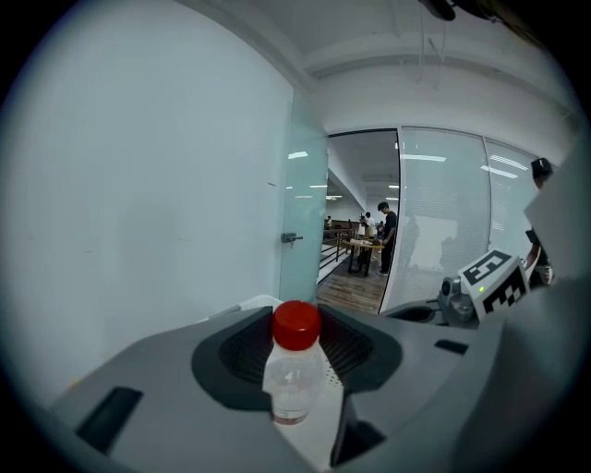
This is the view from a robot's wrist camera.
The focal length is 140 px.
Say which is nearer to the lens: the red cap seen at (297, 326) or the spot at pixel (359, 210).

The red cap seen at (297, 326)

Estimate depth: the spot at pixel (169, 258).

50cm

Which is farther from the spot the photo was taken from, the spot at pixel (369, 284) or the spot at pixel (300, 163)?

The spot at pixel (369, 284)

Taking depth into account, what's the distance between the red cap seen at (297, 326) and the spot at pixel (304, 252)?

133cm

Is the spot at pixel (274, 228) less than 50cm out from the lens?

No

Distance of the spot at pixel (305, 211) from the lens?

133cm

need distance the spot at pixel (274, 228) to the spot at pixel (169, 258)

74cm

